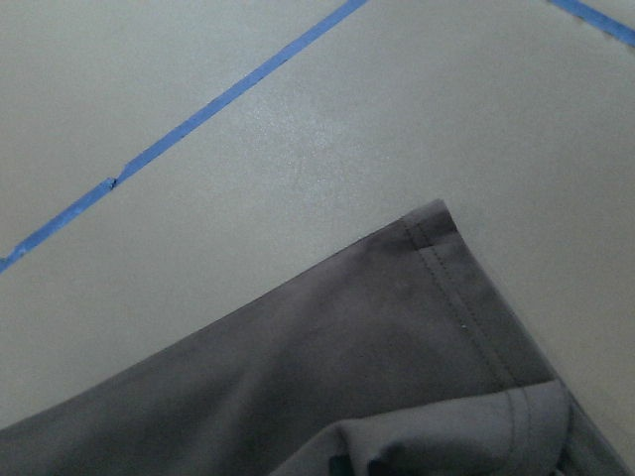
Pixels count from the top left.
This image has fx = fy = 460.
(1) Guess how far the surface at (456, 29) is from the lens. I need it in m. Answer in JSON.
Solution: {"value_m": 0.275}
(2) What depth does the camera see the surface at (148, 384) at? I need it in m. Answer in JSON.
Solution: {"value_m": 0.218}
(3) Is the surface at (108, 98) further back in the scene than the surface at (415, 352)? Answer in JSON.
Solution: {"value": true}
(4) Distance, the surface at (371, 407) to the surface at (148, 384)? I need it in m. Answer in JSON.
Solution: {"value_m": 0.106}
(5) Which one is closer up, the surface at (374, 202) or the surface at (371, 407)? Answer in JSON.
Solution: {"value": "surface at (371, 407)"}
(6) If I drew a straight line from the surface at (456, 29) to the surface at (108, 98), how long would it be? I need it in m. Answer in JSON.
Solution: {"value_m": 0.231}
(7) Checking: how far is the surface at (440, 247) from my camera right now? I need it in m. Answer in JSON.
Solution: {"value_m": 0.217}
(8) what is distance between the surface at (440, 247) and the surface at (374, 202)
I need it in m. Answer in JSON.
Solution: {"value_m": 0.041}
